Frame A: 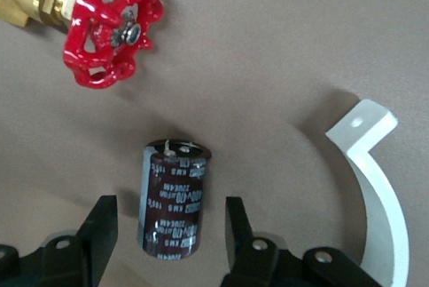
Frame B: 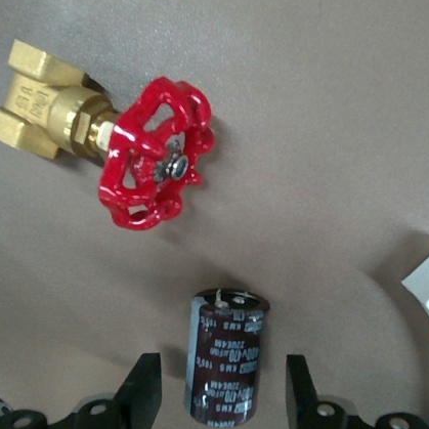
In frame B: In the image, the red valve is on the left.
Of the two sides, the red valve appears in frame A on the left.
